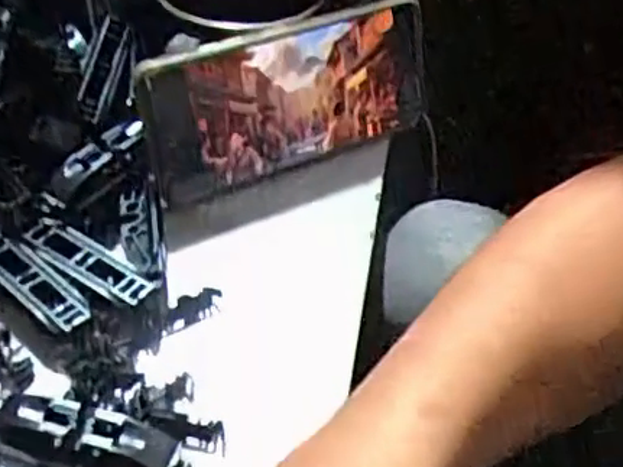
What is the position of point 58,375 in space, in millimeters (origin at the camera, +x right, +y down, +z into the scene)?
(-105, 59, 345)

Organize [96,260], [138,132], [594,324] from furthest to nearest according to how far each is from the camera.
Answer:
[138,132], [96,260], [594,324]

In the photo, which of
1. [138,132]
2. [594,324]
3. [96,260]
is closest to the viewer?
[594,324]

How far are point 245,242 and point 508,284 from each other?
156mm

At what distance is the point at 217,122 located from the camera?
0.423 metres

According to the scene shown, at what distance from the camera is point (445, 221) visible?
440 millimetres

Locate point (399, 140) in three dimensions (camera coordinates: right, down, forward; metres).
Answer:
(0.053, -0.055, 0.491)

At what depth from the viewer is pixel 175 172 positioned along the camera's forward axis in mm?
426

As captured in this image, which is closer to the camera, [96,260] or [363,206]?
[96,260]

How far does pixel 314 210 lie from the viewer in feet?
1.439

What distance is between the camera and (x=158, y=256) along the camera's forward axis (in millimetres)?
389

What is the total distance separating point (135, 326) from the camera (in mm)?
364

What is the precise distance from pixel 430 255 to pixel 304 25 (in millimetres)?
135

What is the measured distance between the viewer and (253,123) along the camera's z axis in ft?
1.414

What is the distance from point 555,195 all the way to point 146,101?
0.201 m

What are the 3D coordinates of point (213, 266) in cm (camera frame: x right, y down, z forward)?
(-5.0, 1.7, 42.4)

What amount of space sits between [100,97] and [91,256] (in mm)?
105

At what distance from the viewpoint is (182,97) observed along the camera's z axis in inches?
16.13

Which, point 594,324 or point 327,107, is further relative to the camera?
point 327,107

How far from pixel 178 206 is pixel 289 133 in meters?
0.071

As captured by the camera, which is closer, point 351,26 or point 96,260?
point 96,260

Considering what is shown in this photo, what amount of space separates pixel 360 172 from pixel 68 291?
0.181 meters

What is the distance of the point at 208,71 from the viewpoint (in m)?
0.410
